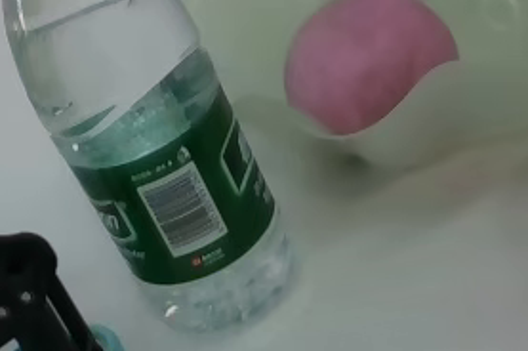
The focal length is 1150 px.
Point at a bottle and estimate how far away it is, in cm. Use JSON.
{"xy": [117, 71], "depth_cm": 35.8}
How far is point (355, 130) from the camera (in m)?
0.432
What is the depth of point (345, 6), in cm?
43.9
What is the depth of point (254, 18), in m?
0.527
